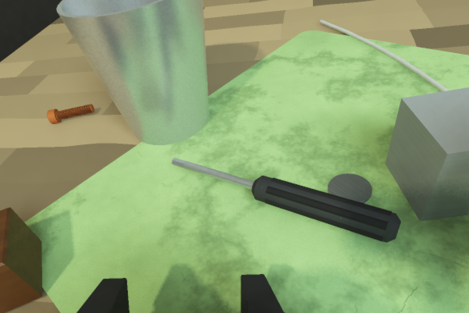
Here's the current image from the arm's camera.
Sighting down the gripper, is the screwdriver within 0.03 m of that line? No.
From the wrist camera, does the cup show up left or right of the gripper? left
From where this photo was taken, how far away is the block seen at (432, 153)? The depth is 0.149 m.
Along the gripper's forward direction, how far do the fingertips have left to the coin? Approx. 0.063 m.
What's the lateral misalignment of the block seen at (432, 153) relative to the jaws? It comes to 0.109 m to the right.
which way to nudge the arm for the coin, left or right Right, no doubt.
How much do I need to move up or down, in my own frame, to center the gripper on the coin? Just 0.030 m up.
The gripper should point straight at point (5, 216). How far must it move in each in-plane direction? Approximately 0.095 m to the left and 0.019 m up.
